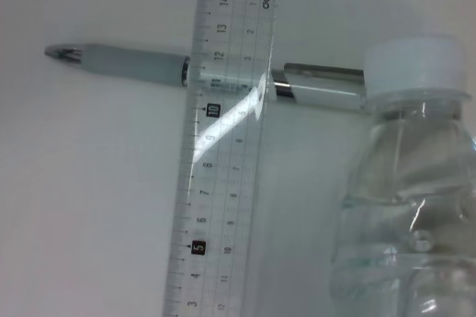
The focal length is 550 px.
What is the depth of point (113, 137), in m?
0.210
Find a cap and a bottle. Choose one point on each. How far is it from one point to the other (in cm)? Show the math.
Cap: at (419, 63), depth ≈ 18.2 cm
Bottle: at (429, 259), depth ≈ 16.8 cm
Offset across the image ≈ 6.0 cm
Depth offset = 18.2 − 16.8 = 1.4 cm
Distance = √(offset across the image² + depth offset²) = √(6.0² + 1.4²) = 6.2 cm
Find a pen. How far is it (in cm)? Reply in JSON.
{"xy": [337, 87], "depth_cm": 19.9}
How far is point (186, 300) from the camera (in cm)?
20.1
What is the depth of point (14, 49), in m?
0.217
